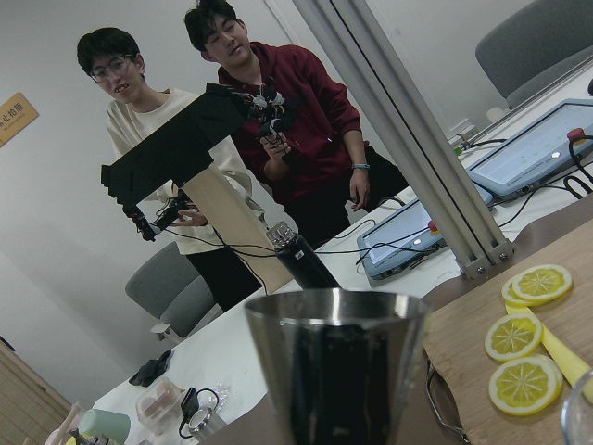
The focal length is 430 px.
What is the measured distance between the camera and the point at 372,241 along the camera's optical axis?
3.408ft

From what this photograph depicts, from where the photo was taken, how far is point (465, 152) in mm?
1188

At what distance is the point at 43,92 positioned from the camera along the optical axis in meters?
2.25

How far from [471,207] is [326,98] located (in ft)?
4.04

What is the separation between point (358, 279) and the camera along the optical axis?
39.15 inches

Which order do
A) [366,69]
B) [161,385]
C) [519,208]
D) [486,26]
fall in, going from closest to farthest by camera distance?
1. [366,69]
2. [519,208]
3. [161,385]
4. [486,26]

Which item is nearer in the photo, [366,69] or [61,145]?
[366,69]

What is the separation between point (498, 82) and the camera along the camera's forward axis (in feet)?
5.60

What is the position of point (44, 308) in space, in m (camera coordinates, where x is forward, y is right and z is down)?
(2.575, -1.509, 0.499)

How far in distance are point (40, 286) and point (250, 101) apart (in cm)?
209.5

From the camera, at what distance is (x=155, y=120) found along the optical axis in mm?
1690

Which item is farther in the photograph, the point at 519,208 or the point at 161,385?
the point at 161,385

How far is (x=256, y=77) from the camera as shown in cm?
168.7

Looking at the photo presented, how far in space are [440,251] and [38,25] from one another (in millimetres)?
2311

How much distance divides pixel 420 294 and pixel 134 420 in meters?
0.82

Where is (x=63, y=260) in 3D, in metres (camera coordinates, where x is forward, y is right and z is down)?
(2.510, -1.361, 0.210)

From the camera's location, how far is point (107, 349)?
268.8 cm

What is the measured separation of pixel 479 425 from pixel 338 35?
40.9cm

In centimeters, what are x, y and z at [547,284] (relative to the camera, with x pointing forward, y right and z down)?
(44.9, 26.1, 6.2)

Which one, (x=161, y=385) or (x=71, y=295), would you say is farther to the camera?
(x=71, y=295)

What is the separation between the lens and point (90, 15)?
2.18m

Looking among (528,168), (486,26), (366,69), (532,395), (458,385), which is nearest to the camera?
(532,395)

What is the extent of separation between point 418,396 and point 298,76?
55.51 inches
